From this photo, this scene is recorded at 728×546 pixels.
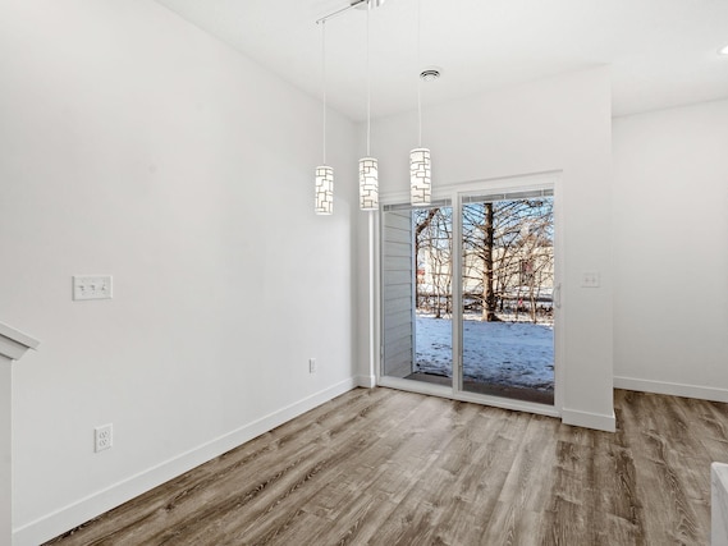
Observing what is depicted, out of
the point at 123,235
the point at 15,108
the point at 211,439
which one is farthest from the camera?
the point at 211,439

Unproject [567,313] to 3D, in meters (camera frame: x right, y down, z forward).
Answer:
(1.70, 0.34, 3.16)

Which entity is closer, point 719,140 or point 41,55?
point 41,55

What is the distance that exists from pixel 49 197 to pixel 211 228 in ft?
2.94

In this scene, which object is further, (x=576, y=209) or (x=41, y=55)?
(x=576, y=209)

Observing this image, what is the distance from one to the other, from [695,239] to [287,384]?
4049 mm

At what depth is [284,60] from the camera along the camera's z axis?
3.02m

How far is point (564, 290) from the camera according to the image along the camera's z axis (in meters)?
3.18

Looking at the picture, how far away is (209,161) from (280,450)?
205 centimetres

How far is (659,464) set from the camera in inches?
94.8

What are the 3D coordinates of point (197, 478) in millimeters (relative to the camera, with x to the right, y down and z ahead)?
(-1010, 1257, 2412)

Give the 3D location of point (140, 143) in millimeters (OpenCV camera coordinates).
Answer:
(-1288, -747, 2295)

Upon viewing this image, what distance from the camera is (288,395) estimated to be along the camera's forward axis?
10.8ft

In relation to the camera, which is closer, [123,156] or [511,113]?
[123,156]

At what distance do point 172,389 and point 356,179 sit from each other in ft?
8.83

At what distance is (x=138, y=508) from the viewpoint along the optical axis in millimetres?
2130

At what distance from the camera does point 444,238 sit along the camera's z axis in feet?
12.6

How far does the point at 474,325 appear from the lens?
12.1 feet

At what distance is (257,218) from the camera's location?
3027 millimetres

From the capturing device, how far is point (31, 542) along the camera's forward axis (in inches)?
72.3

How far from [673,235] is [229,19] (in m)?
4.28

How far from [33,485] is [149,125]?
1.93 m

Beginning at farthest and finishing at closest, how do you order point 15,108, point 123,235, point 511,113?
point 511,113 > point 123,235 > point 15,108
